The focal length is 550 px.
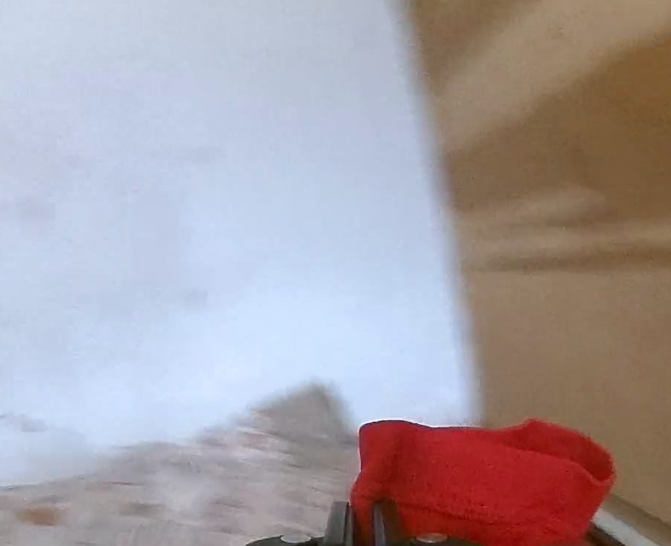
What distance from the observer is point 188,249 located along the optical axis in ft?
4.076

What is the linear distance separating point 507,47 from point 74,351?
110.4 cm

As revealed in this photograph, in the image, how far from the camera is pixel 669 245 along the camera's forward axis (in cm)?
53.1

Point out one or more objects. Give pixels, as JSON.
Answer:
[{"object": "red sleeve cuff", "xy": [494, 485]}]

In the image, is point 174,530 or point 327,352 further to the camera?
point 327,352

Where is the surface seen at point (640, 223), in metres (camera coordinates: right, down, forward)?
(0.351, -0.072, 0.578)

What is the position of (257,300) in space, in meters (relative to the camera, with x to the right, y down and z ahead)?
(-0.177, 0.059, 1.253)

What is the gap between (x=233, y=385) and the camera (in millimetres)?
1235

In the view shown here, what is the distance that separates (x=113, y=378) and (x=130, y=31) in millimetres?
862

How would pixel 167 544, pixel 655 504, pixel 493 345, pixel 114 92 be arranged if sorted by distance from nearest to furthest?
pixel 167 544 → pixel 655 504 → pixel 493 345 → pixel 114 92

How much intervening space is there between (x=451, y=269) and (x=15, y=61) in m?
1.246

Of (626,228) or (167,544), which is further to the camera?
(626,228)

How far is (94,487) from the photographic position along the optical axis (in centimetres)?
58.5

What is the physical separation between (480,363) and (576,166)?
0.582 metres

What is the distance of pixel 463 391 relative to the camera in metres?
1.291

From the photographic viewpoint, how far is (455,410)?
128.7 cm

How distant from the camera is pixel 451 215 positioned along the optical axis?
122.3 cm

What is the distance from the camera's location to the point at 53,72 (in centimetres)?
122.2
